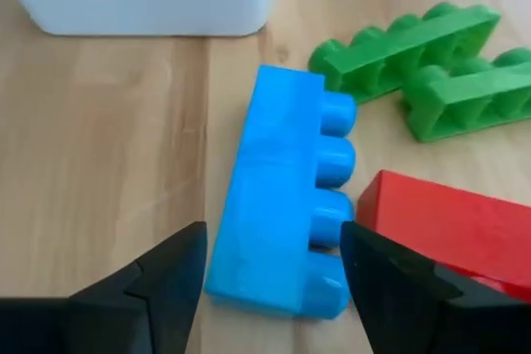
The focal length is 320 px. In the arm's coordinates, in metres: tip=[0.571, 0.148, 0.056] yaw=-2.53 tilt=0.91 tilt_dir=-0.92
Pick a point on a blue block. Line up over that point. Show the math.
Blue block: pixel (280, 187)
Going straight down, the gripper lands at: (272, 252)
Offset right in the picture ≈ 0.005 m
Offset up in the picture ≈ 0.030 m
Picture right, in the arm's axes = (cos(yaw), sin(yaw)) = (cos(-2.53), sin(-2.53)) = (-0.819, -0.574)
Picture up, in the arm's axes = (-sin(yaw), cos(yaw)) = (0.574, -0.819)
Move = offset right · picture right + offset up · picture up = 0.005 · (-0.819, -0.574) + 0.030 · (0.574, -0.819) = (0.013, -0.027) m
Goal = tip + move = (0.571, 0.148) + (0.013, -0.027) = (0.584, 0.121) m
Distance to move = √(0.013² + (-0.027)²) = 0.030 m
Lined up before moving (within 0.02 m)? 0.030 ≥ 0.02, so no
